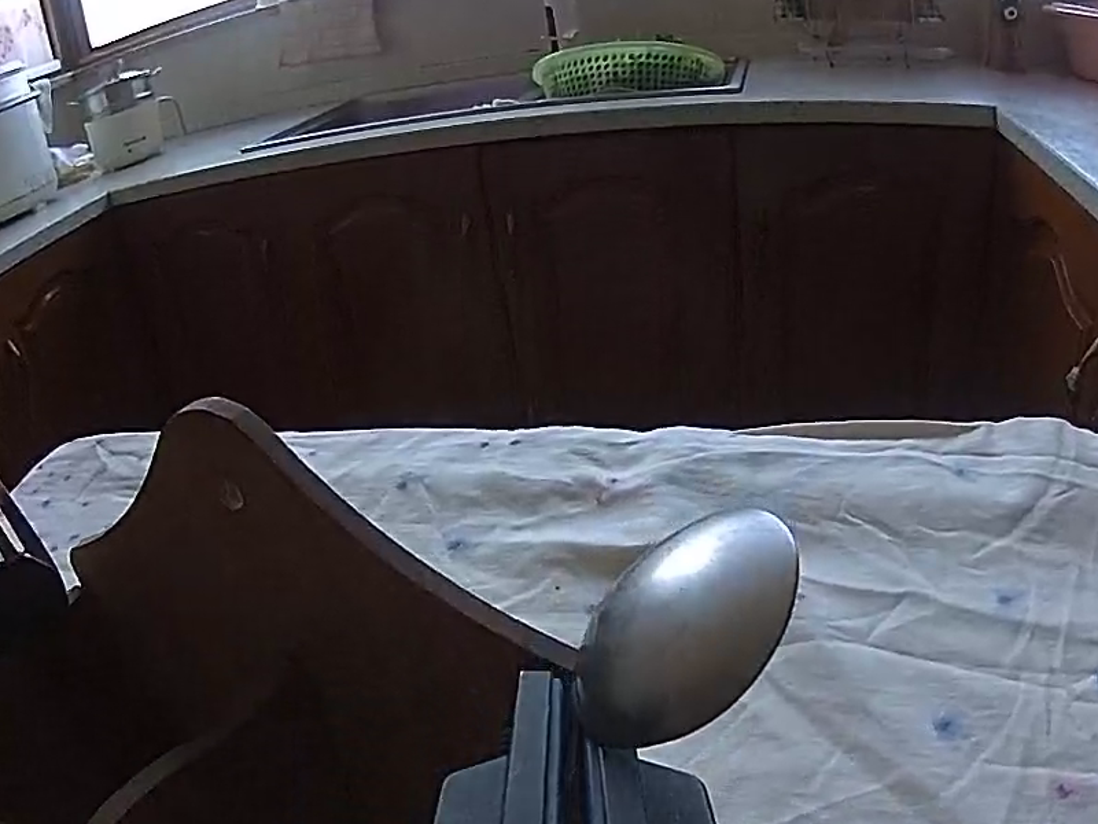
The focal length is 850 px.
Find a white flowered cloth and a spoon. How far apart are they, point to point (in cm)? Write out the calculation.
White flowered cloth: at (1071, 685), depth ≈ 26.8 cm
Spoon: at (681, 636), depth ≈ 10.5 cm
Difference in the image plane ≈ 18.6 cm
Depth difference = 26.8 - 10.5 = 16.3 cm
Straight-line distance = √(difference in the image plane² + depth difference²) = √(18.6² + 16.3²) = 24.7 cm
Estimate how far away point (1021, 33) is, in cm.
114.1
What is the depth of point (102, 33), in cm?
184.5
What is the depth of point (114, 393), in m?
1.358
